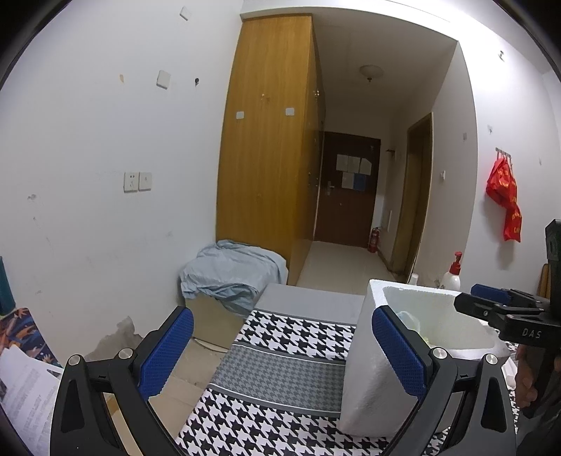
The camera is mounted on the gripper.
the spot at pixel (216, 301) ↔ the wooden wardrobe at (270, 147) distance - 3.4 feet
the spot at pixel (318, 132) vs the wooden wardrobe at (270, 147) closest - the wooden wardrobe at (270, 147)
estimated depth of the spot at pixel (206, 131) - 4.0 feet
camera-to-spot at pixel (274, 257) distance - 4.8 feet
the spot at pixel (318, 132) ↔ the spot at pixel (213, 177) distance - 5.3 feet
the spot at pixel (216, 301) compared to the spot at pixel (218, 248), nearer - the spot at pixel (216, 301)
